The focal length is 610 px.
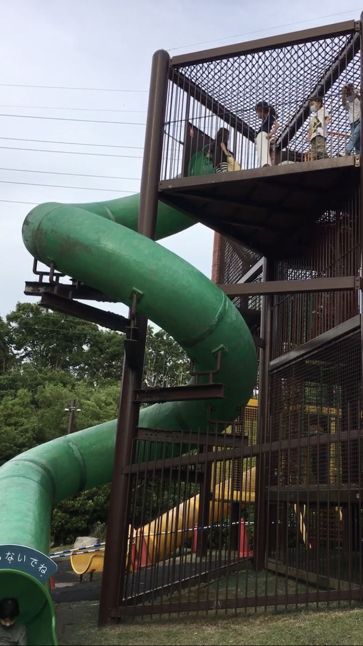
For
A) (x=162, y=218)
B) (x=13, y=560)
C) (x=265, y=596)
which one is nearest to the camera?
(x=13, y=560)

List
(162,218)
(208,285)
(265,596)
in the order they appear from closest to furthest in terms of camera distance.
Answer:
(265,596), (208,285), (162,218)

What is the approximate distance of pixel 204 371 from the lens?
8680 millimetres

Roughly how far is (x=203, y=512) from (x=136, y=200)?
17.7 feet

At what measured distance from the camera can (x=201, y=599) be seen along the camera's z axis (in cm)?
806

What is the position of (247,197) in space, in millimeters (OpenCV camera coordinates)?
(1170, -2232, 10836)

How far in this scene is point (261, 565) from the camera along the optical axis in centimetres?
1042

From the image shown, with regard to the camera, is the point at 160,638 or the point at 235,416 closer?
the point at 160,638

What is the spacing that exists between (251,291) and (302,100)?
336 centimetres

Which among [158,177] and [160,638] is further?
[158,177]

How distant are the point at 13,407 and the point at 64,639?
2672 cm

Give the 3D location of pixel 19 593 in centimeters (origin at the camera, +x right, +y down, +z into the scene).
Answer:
(-160, 267, 600)

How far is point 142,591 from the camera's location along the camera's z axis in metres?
8.70

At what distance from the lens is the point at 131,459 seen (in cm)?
852

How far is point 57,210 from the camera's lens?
8.91 metres

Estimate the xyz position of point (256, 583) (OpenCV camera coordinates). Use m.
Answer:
(0.83, 2.88, 6.70)

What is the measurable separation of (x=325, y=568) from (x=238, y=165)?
21.8 ft

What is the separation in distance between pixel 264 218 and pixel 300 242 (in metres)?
0.91

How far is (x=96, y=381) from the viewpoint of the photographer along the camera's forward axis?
47.8 metres

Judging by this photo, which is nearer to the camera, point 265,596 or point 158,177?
point 265,596

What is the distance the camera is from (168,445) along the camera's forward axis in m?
10.1

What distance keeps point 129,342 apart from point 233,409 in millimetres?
2227

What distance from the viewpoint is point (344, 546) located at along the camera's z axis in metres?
7.63
